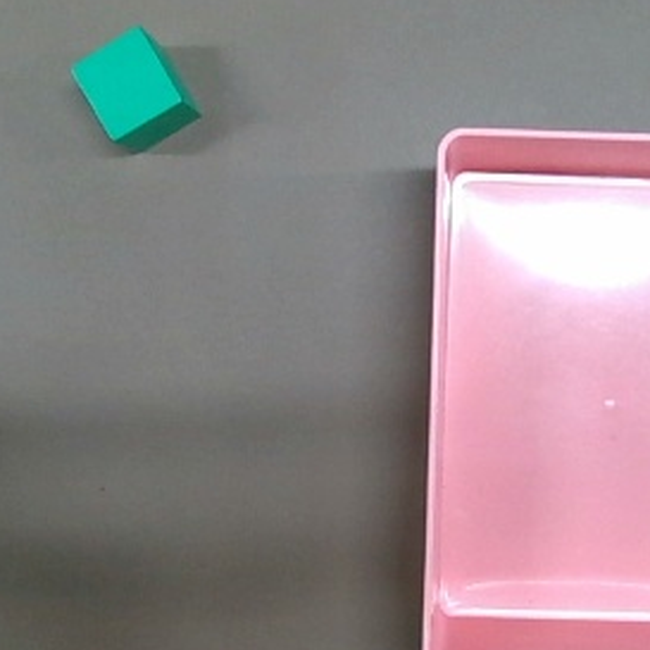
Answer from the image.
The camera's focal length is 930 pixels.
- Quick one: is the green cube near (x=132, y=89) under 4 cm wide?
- no
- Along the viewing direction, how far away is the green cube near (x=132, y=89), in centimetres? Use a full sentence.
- The green cube near (x=132, y=89) has a depth from the camera of 53.8 cm.
